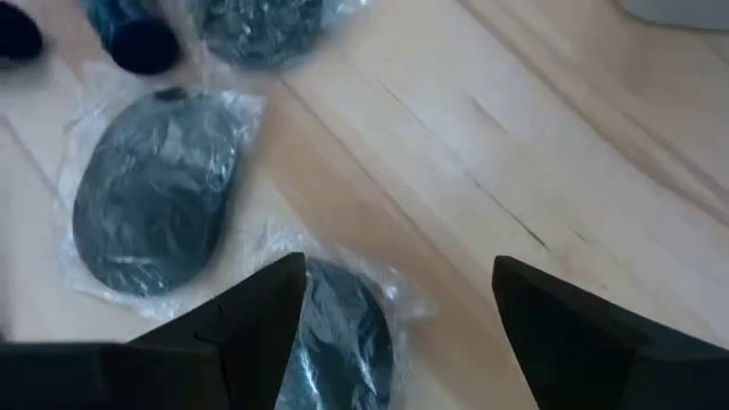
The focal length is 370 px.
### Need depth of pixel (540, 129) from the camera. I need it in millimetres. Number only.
148

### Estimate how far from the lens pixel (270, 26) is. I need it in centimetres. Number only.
16.5

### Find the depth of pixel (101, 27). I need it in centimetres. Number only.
16.3

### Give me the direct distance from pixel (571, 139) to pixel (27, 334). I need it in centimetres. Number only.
26.8

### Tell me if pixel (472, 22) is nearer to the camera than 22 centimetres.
yep

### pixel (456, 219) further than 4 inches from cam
yep

